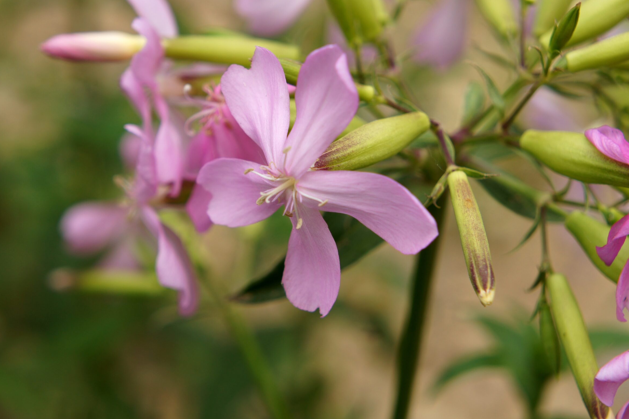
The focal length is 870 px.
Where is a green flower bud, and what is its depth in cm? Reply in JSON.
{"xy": [472, 237], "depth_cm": 8.8}
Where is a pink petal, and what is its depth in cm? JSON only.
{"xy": [373, 205], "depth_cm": 8.5}
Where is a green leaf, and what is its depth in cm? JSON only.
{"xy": [347, 253], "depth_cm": 10.1}
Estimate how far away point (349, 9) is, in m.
0.11
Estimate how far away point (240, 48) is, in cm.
10.7
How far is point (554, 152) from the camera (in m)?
0.09
